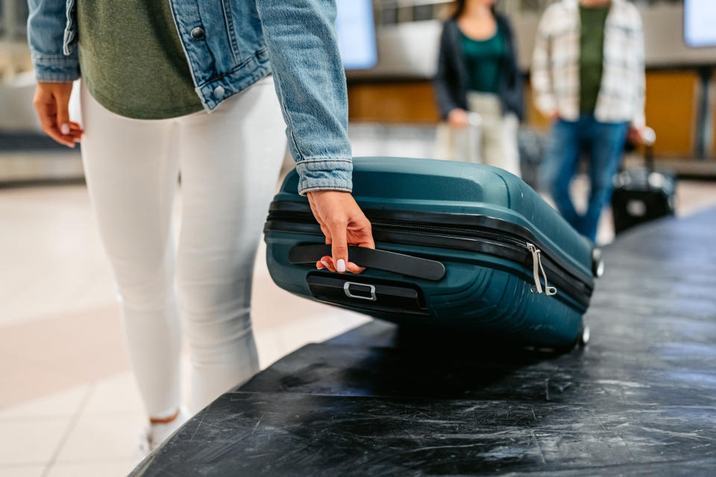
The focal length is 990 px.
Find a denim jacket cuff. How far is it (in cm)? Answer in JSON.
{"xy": [324, 175], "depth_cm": 179.9}
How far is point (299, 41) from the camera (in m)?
1.81
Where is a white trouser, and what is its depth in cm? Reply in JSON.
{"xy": [206, 235], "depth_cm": 208.1}
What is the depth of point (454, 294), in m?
1.87
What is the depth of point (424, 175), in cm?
194.3
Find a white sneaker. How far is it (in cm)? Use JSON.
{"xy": [158, 434], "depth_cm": 242.4}
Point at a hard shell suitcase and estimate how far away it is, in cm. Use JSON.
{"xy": [443, 253], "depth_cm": 188.2}
